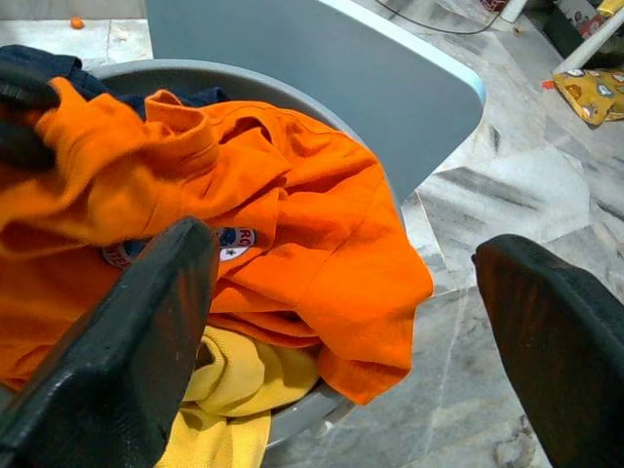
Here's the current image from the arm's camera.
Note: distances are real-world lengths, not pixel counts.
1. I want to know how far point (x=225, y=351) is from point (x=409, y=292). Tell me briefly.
Roughly 11.2 centimetres.
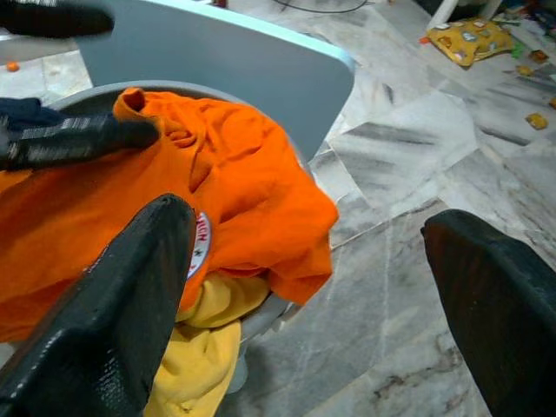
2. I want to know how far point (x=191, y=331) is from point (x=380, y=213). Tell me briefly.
Roughly 91.3 centimetres.
